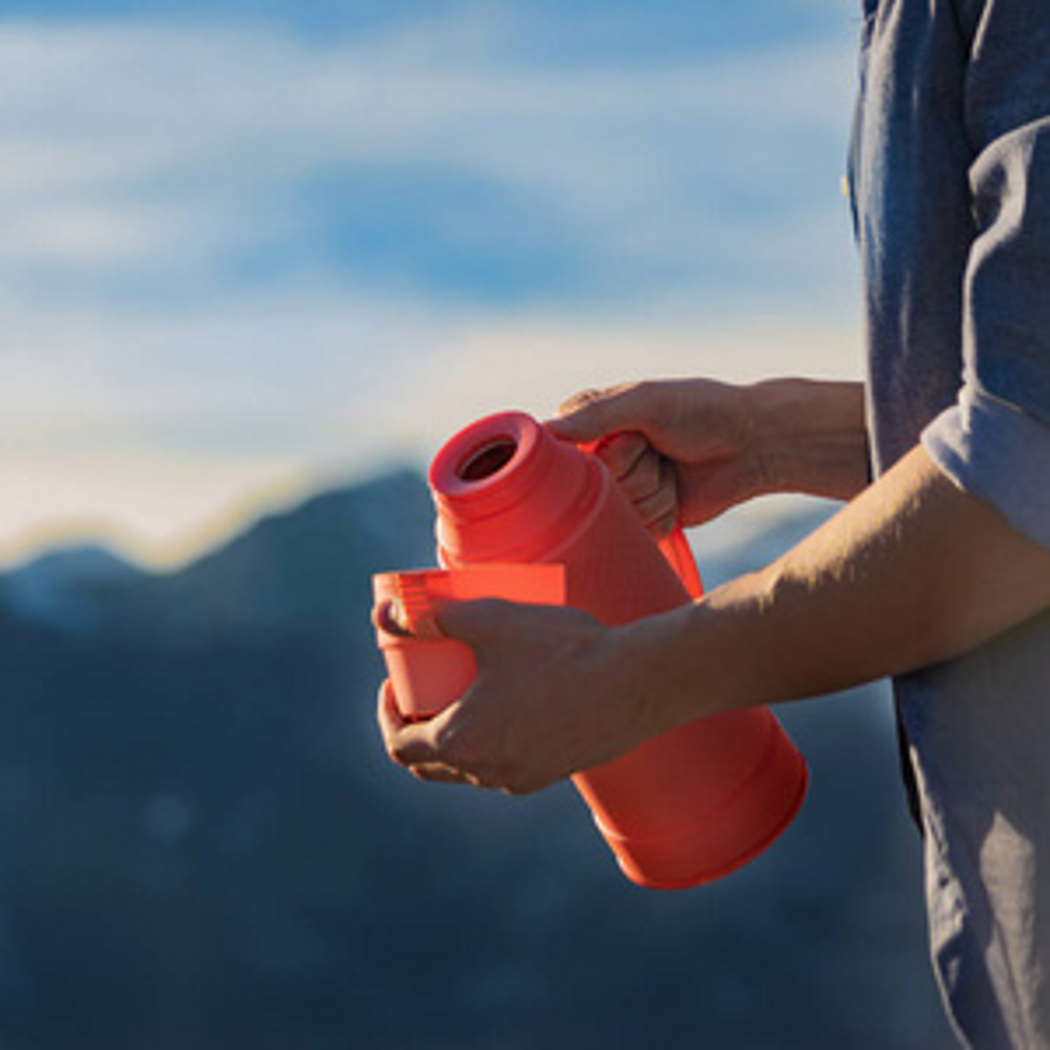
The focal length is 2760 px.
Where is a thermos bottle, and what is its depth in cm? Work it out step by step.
Location: (614, 582)
Edges: (456, 435), (747, 862)
Span in pixels = √((747 - 456)² + (862 - 435)²) = 517 px
Physical span ≈ 28.0 cm
Depth = focal length × physical span / span in pixels = 2760 × 28.0 / 517 = 149.5 cm
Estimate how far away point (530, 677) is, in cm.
136.2
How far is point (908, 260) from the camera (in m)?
1.313
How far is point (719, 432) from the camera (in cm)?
165.4
